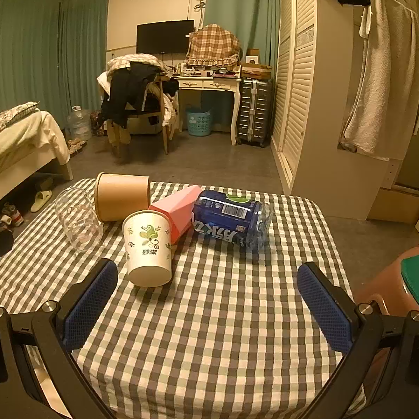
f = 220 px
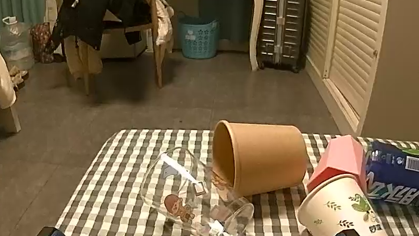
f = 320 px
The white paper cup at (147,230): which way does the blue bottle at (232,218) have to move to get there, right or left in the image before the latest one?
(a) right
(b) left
(b)
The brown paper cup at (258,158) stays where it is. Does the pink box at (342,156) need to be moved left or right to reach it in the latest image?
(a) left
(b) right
(a)
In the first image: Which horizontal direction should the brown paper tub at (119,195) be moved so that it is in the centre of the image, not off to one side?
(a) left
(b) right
(b)
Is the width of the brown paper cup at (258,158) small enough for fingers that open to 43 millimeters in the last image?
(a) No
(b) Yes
(a)
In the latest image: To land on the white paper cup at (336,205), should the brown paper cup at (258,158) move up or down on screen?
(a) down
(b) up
(a)
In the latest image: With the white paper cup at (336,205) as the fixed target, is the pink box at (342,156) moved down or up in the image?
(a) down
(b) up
(a)
